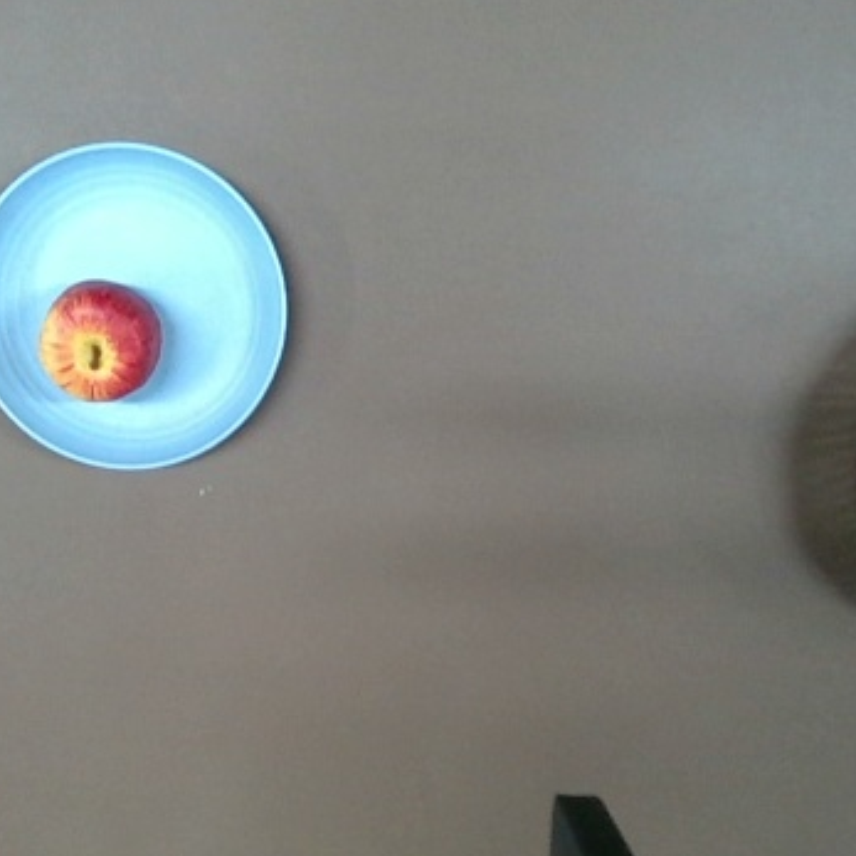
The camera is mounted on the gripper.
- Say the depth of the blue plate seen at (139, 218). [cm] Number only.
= 59.1
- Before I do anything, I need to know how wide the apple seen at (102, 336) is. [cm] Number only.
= 6.7
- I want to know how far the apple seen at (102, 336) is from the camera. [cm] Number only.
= 54.8
